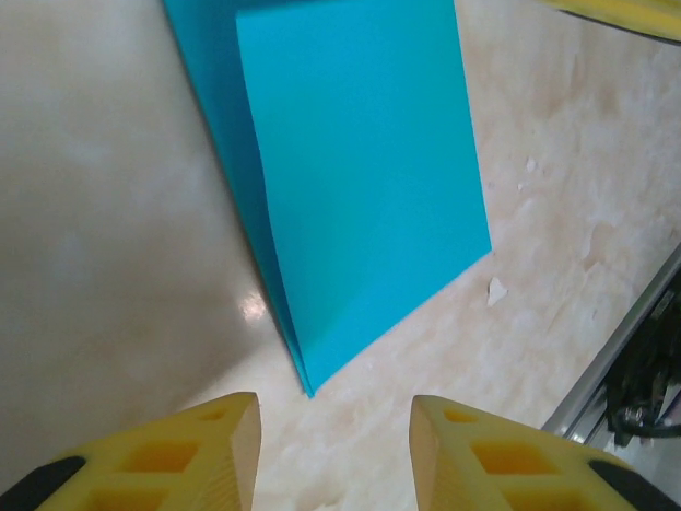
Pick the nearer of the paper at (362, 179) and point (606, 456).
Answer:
Point (606, 456).
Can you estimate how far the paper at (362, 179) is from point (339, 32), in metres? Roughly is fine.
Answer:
About 0.04 metres.
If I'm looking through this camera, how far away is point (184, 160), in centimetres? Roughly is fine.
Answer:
About 9 centimetres.
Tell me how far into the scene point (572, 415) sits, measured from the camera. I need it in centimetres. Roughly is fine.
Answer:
About 26 centimetres.
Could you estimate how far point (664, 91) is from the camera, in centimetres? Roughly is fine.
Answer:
About 29 centimetres.
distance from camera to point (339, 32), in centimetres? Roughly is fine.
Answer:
About 11 centimetres.
